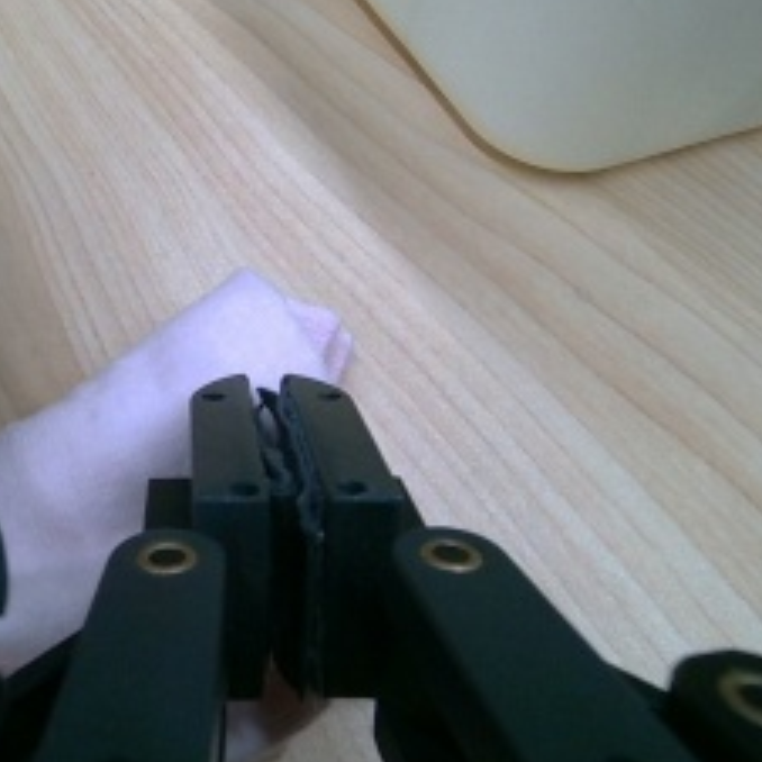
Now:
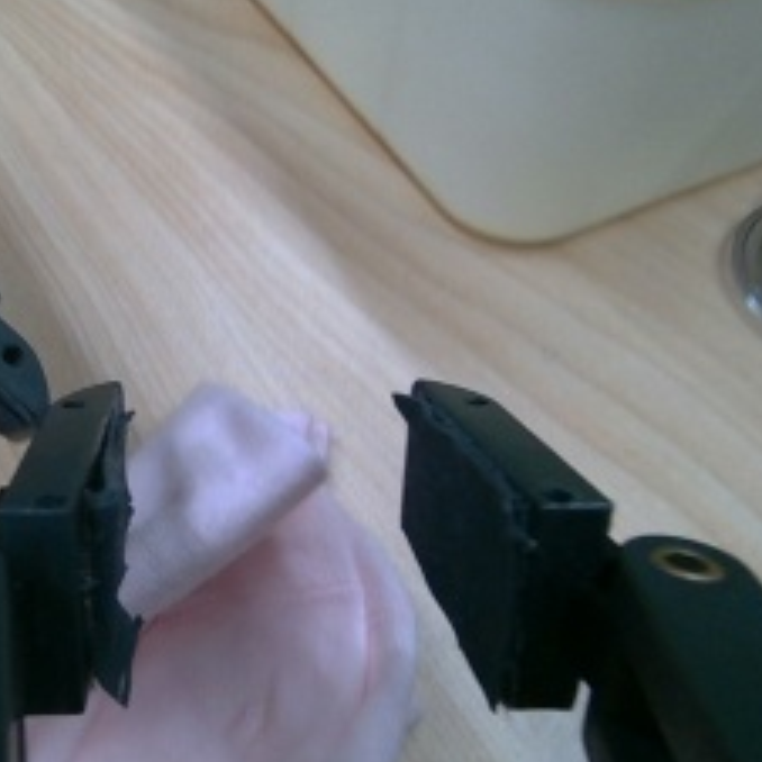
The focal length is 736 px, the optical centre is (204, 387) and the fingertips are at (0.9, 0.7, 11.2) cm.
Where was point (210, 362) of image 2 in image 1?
[197, 276]
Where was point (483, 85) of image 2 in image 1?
out of view
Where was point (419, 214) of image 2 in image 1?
[443, 131]
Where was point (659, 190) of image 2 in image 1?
[704, 133]
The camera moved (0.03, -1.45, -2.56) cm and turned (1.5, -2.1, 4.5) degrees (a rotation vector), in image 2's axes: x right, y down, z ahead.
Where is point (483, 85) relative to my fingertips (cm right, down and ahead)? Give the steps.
Match in image 1: out of view, so can't triangulate
Depth: about 16.9 cm
Right of the camera = (x - centre x) * depth / focal length = (483 - 204) * 16.9 / 736 = 6.4 cm
Down from the camera = (y - centre y) * depth / focal length = (85 - 387) * 16.9 / 736 = -6.9 cm
From the fingertips = (right, down, depth) - fingertips = (6.4, -6.9, 16.9) - (0.9, 0.7, 11.2) = (5.5, -7.6, 5.7) cm
If I closed now, would that point be between the fingertips? no
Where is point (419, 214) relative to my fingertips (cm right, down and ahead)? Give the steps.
Match in image 1: (443, 131)
Lens distortion: small
Corrected for the turn = (443, 131) rotated by (-1.5, 2.1, -4.5) degrees = (451, 130)
Disparity in y = 130 - 214 = -84 px
Pixels from centre = 130 - 387 = -257 px
Depth = (focal length * move down - pixels from centre * move ahead) / disparity = (736 * (-1.45) - (-257) * (-2.56)) / (-84) = (-1067.2 - 657.92) / (-84) = -1725.12 / (-84) = 20.5 cm
Right of the camera = (x - centre x) * depth / focal length = (419 - 204) * 20.5 / 736 = 6.0 cm
Down from the camera = (y - centre y) * depth / focal length = (214 - 387) * 20.5 / 736 = -4.8 cm
From the fingertips = (right, down, depth) - fingertips = (6.0, -4.8, 20.5) - (0.9, 0.7, 11.2) = (5.1, -5.5, 9.3) cm
If I closed now, would that point be between the fingertips? no
